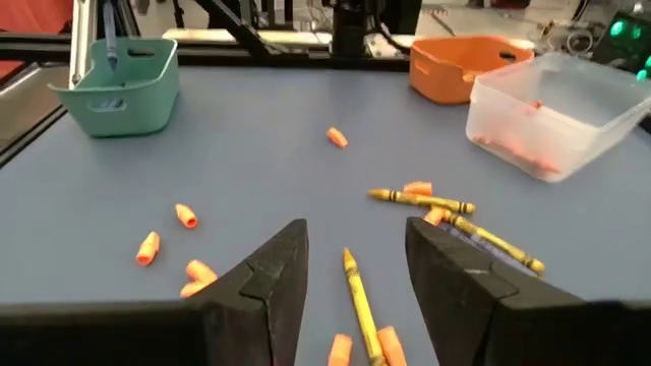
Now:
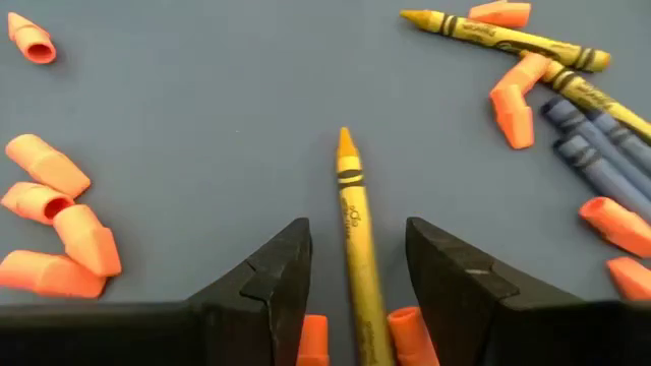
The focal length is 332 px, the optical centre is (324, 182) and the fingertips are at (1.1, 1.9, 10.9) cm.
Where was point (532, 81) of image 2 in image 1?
[438, 220]
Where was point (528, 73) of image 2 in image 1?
[435, 216]
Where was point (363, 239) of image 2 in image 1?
[362, 301]
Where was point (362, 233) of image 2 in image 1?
[361, 297]
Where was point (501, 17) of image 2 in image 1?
[419, 190]
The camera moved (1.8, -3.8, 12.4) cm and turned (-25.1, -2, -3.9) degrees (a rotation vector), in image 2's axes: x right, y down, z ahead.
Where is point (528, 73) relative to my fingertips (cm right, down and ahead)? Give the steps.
In image 1: (435, 216)
Lens distortion: small
With the camera's turn undone = (435, 216) rotated by (25.1, 2, 3.9) degrees = (456, 74)
Disparity in x = 456 - 528 = -72 px
Pixels from centre = 456 - 324 = 132 px
Depth = (focal length * move right - pixels from centre * move ahead) / disparity = (332 * 1.8 - 132 * 12.4) / (-72) = (597.6 - 1636.8) / (-72) = -1039.2 / (-72) = 14.4 cm
Right of the camera: about 9.0 cm
Down from the camera: about -4.8 cm
Offset = (right, down, depth) - fingertips = (9.0, -4.8, 14.4) - (1.1, 1.9, 10.9) = (7.9, -6.7, 3.5) cm
If I closed now, would that point be between the fingertips? no
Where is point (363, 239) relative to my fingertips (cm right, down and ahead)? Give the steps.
In image 1: (362, 301)
Lens distortion: small
With the camera's turn undone = (362, 301) rotated by (25.1, 2, 3.9) degrees = (369, 154)
Disparity in y = 154 - 239 = -85 px
Pixels from centre = 154 - 182 = -28 px
Depth = (focal length * move down - pixels from centre * move ahead) / disparity = (332 * (-3.8) - (-28) * 12.4) / (-85) = (-1261.6 - (-347.2)) / (-85) = -914.4 / (-85) = 10.8 cm
Right of the camera = (x - centre x) * depth / focal length = (363 - 324) * 10.8 / 332 = 1.3 cm
Down from the camera = (y - centre y) * depth / focal length = (239 - 182) * 10.8 / 332 = 1.9 cm
Offset = (right, down, depth) - fingertips = (1.3, 1.9, 10.8) - (1.1, 1.9, 10.9) = (0.2, 0.0, -0.1) cm
If I closed now, would that point be between the fingertips? yes
